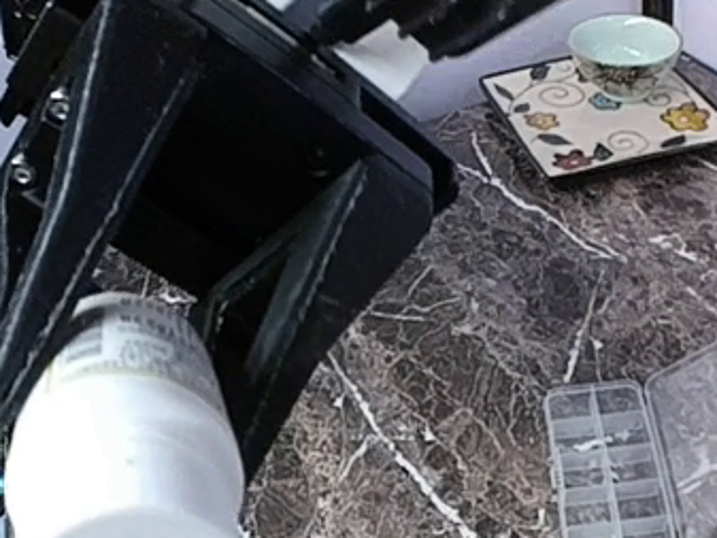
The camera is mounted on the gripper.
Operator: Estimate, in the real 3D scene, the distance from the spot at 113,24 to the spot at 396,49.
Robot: 7.0 cm
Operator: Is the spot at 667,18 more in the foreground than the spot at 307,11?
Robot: nope
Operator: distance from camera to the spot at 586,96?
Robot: 72.2 cm
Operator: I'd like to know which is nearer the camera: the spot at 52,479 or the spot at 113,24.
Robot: the spot at 52,479
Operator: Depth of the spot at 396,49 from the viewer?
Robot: 16.5 cm
